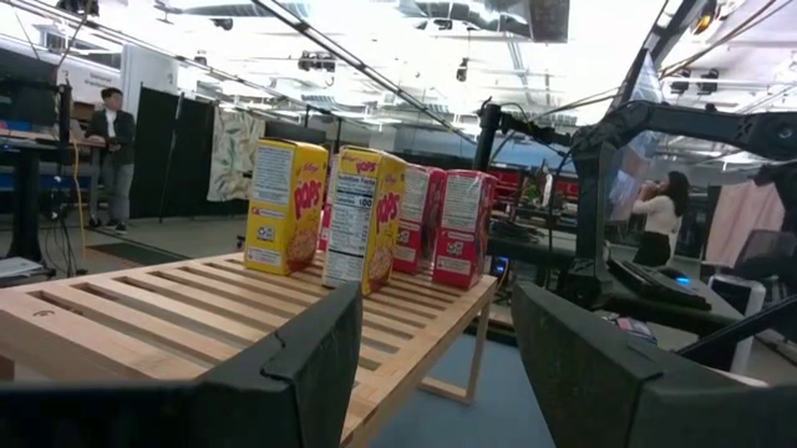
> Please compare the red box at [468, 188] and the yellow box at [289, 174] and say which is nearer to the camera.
yellow box
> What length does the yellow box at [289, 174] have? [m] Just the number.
0.118
